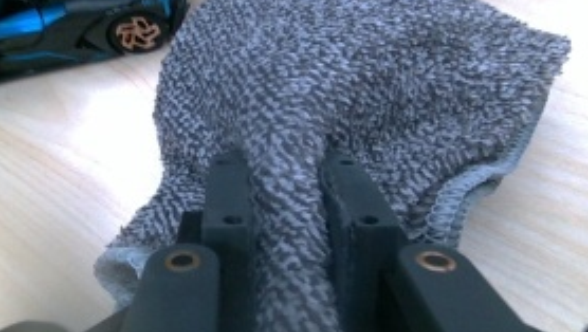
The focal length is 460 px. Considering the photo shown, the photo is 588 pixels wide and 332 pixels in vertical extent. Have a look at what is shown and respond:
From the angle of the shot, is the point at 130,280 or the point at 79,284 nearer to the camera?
the point at 130,280

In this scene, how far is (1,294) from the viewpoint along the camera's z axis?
13.6 centimetres

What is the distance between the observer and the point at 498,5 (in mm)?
191

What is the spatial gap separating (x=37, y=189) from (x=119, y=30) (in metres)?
0.067

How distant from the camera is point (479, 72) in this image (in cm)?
12.2

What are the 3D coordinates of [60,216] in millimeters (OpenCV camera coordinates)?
(-79, 17, 148)

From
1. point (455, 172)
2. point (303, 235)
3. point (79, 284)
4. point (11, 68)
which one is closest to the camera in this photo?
point (303, 235)

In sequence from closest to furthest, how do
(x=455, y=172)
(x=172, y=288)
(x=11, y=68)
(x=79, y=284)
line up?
1. (x=172, y=288)
2. (x=455, y=172)
3. (x=79, y=284)
4. (x=11, y=68)

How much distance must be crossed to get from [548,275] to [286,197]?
9.6 cm

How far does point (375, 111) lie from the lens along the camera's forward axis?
11.1 centimetres

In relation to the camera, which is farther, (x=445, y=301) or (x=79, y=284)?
(x=79, y=284)

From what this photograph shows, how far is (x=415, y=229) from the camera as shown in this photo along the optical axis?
98 mm

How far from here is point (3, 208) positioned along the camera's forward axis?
14.9 centimetres

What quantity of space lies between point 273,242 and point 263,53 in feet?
0.171

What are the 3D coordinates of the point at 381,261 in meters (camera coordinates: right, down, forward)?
(0.014, 0.015, 0.076)

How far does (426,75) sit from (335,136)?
1.34 inches

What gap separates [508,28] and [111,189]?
5.22 inches

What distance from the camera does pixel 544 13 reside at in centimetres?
18.9

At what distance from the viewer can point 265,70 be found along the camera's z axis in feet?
0.361

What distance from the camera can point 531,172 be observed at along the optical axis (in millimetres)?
157

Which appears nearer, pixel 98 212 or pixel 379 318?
pixel 379 318

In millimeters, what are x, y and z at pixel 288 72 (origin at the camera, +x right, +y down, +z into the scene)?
(-1, -22, 107)
